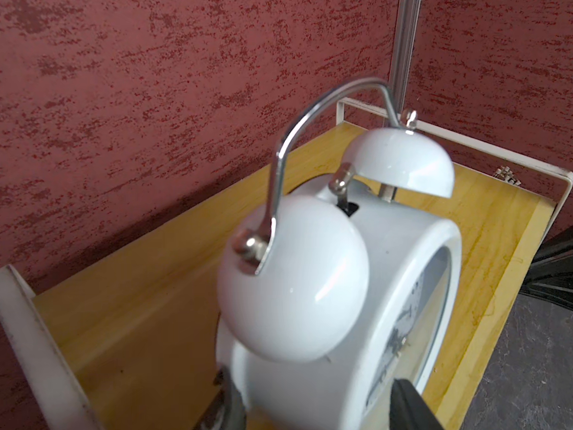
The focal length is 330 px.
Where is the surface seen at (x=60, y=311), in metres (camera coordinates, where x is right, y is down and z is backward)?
(-0.116, 0.047, -0.183)

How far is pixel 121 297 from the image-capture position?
0.188 metres

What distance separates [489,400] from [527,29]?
0.584 metres

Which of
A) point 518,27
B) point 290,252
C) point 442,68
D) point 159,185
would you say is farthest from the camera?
point 442,68

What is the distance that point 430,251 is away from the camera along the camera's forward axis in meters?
0.081

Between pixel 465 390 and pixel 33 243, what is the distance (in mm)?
380

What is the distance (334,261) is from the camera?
66 millimetres

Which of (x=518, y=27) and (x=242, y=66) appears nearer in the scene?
(x=242, y=66)

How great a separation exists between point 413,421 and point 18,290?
0.174m

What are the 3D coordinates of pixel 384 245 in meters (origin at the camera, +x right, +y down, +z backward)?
(0.025, 0.007, -0.080)

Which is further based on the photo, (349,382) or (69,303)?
(69,303)

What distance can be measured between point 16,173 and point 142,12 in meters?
0.175

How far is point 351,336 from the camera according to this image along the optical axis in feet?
0.236

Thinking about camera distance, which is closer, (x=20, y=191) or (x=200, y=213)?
(x=200, y=213)

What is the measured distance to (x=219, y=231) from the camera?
8.81 inches

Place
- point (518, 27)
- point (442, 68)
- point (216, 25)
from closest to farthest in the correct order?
point (216, 25), point (518, 27), point (442, 68)

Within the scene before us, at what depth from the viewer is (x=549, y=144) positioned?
599 millimetres

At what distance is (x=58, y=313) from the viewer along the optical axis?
0.182 m

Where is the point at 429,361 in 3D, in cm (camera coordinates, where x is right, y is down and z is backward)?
(5.7, 5.5, -12.7)

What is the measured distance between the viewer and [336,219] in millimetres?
70

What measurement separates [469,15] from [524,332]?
0.550 metres

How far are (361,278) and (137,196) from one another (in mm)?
382

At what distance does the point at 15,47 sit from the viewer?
27.1 cm
